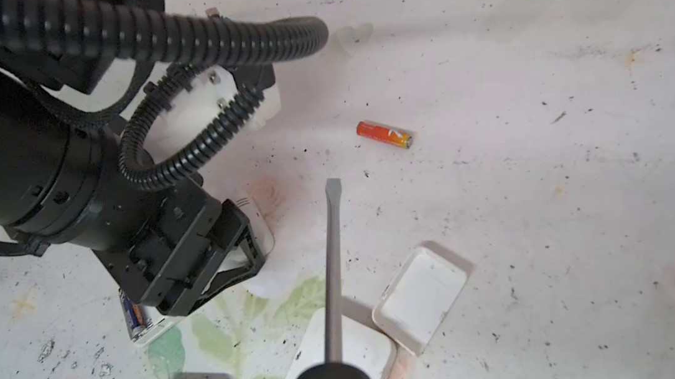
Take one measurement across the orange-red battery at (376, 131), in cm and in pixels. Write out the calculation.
Actual size ~ 4.4 cm
Edge pixels: (357, 126), (411, 141)
Apparent size = sqrt((411 - 357)**2 + (141 - 126)**2) = 56 px
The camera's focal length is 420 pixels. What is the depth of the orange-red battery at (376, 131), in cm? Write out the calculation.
Depth = focal length * actual size / apparent size = 420 * 4.4 / 56 = 33.0 cm
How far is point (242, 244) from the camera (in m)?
0.257
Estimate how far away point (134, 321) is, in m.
0.320
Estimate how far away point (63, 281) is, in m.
0.373
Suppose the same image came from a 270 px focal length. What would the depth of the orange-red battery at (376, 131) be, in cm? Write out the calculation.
Depth = focal length * actual size / apparent size = 270 * 4.4 / 56 = 21.2 cm
